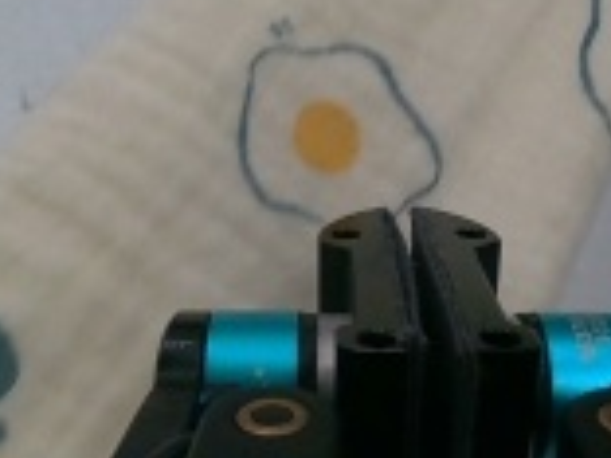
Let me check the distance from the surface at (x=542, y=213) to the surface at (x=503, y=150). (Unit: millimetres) Around 12 millimetres.
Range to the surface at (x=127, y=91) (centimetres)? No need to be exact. About 12 centimetres from the camera.
